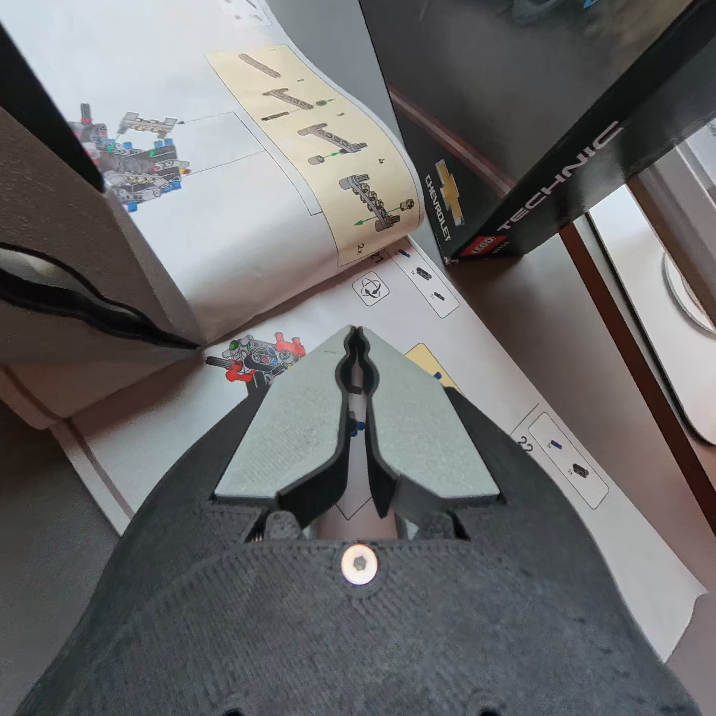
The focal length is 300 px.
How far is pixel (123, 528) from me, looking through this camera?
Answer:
Maybe 11.5 centimeters.
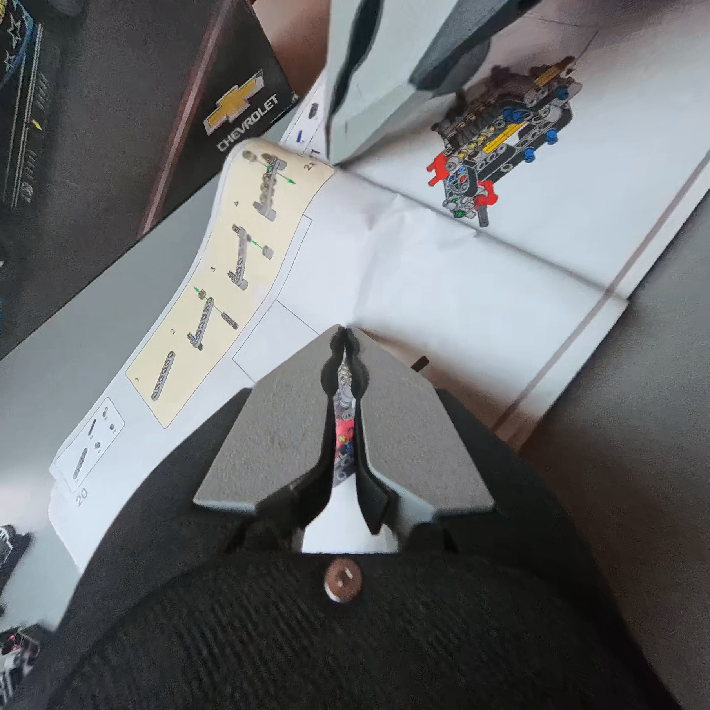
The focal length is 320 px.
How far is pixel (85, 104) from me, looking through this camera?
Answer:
Maybe 15.1 centimeters.
